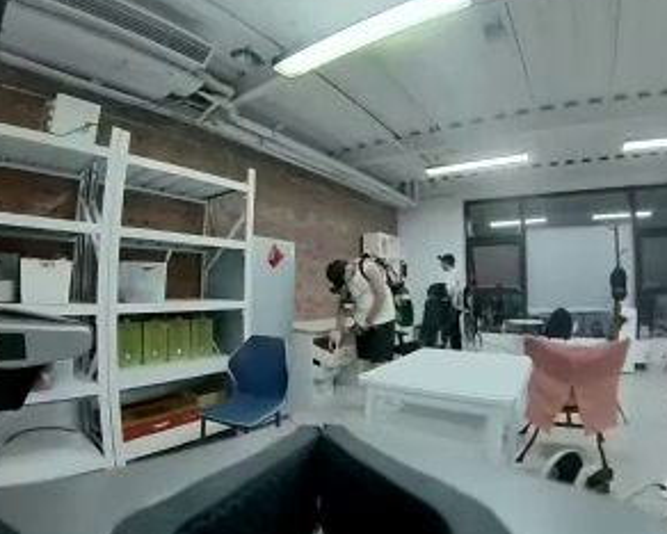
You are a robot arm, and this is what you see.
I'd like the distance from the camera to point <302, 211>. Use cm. ~387.6 centimetres
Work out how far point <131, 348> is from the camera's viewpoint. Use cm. ~194.5 centimetres
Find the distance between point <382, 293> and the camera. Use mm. ~2957 millimetres
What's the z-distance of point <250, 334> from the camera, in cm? ~236.5 centimetres
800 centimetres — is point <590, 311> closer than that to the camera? Yes
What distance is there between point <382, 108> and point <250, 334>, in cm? ~241.0 centimetres
